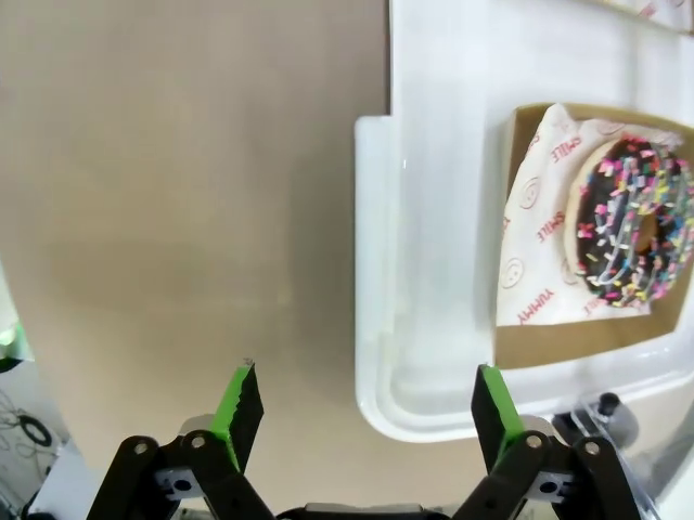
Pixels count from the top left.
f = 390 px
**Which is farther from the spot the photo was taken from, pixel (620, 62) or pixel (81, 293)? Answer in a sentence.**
That's pixel (81, 293).

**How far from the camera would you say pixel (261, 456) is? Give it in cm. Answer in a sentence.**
Its depth is about 26.0 centimeters.

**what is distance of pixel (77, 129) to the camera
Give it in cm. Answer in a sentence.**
I'd estimate 17.1 centimeters.

